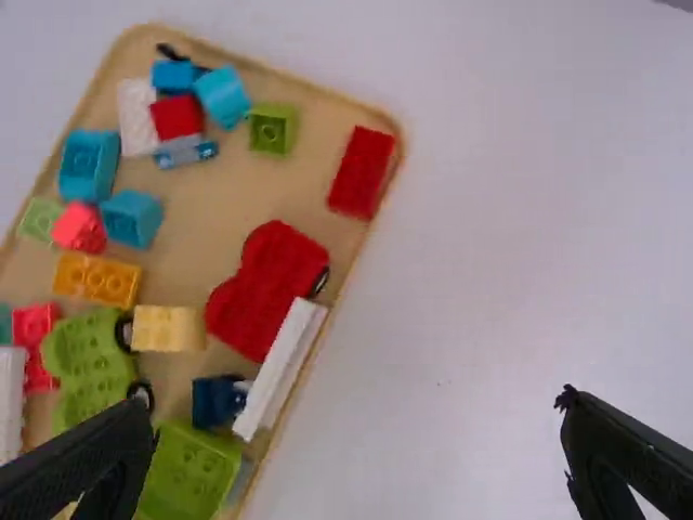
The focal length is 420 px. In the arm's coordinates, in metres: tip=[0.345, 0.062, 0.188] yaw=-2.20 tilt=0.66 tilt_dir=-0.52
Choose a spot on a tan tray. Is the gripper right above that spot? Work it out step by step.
Tan tray: pixel (315, 134)
Going straight down, the gripper lands at: (382, 370)
Gap right in the image ≈ -0.050 m
Gap up in the image ≈ 0.185 m
Image right, in the arm's axes = (cos(yaw), sin(yaw)) = (cos(-2.20), sin(-2.20)) = (-0.589, -0.808)
Image up, in the arm's axes = (-sin(yaw), cos(yaw)) = (0.808, -0.589)
Move = gap right · image right + gap up · image up = -0.050 · (-0.589, -0.808) + 0.185 · (0.808, -0.589) = (0.179, -0.069) m
Goal = tip + move = (0.345, 0.062) + (0.179, -0.069) = (0.524, -0.007) m
Distance to move = √(0.179² + (-0.069)²) = 0.192 m
Lined up (within 0.02 m)? 0.192 ≥ 0.02, so no
